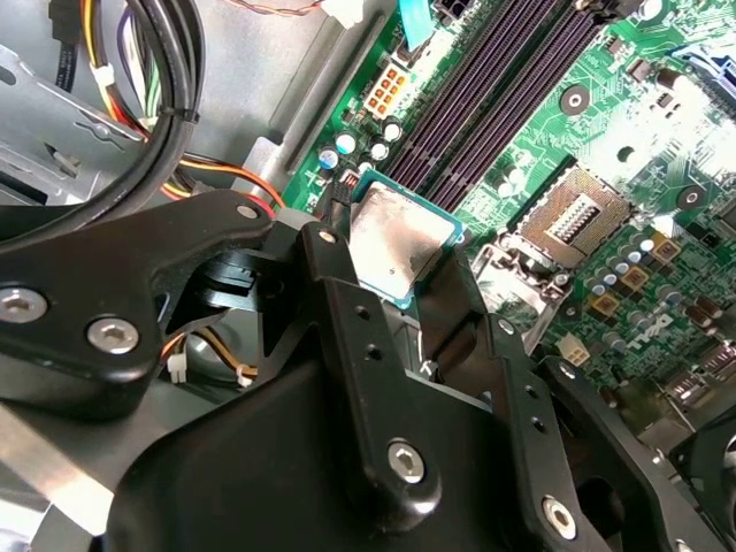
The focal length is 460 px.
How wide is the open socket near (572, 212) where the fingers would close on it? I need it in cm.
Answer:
4.0 centimeters
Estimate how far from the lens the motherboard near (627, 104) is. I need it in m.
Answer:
0.185 meters
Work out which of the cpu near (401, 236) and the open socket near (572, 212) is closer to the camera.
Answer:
the cpu
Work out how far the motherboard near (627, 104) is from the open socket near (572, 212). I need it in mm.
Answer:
49 millimeters
